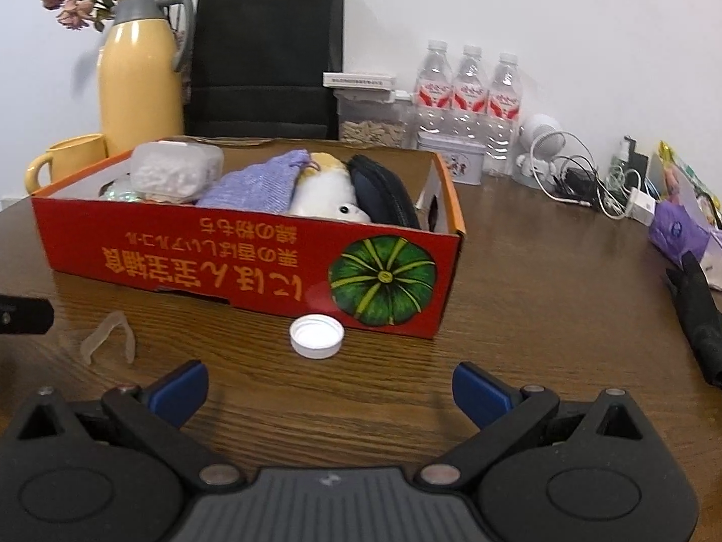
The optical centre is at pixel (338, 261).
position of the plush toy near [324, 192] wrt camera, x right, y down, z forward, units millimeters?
-5, -61, 273
